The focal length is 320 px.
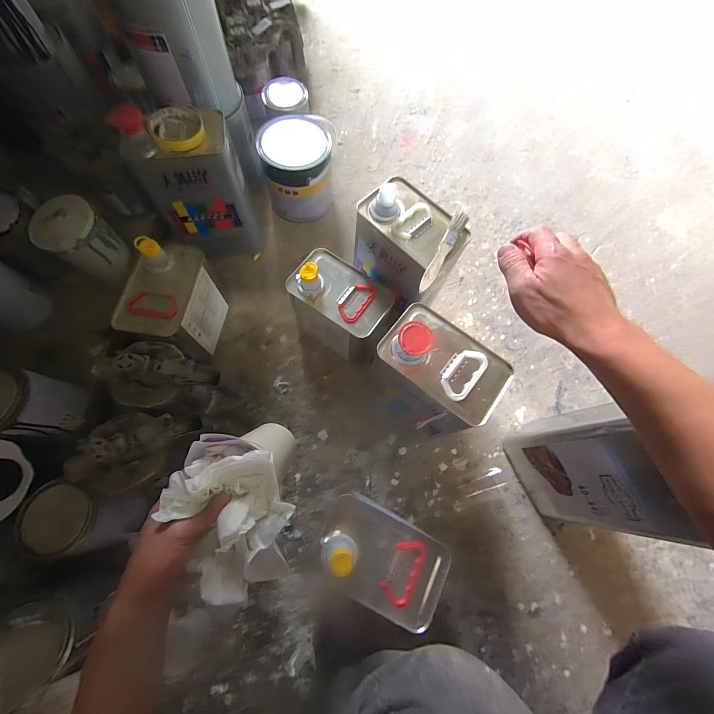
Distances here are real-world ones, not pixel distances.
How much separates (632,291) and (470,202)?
45.5cm

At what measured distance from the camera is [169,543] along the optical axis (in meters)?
0.30

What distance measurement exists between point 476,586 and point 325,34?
1.57 m

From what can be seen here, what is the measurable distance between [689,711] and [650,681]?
0.03 meters

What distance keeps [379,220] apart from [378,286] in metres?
0.11

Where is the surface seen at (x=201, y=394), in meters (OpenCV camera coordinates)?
(-0.298, 0.073, 0.617)

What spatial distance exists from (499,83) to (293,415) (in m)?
1.18

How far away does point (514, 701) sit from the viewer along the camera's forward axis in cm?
22.9

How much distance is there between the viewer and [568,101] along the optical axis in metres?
0.97

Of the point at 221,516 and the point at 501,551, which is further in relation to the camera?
the point at 501,551

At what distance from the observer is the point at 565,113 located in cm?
96.0

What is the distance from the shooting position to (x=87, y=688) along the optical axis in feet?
0.87

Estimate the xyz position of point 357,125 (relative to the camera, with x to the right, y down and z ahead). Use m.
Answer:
(0.002, -0.663, 0.922)

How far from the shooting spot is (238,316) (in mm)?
711

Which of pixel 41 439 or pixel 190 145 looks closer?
pixel 41 439

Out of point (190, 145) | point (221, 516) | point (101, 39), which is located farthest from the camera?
point (101, 39)

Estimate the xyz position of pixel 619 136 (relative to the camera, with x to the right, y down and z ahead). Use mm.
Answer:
(755, -637, 929)

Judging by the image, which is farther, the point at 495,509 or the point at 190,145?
the point at 495,509

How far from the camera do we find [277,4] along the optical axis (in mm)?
837

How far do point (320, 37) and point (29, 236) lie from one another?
1061mm

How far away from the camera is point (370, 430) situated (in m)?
0.64

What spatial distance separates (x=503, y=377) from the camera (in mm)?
432

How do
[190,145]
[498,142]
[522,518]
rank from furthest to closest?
[498,142] > [522,518] > [190,145]
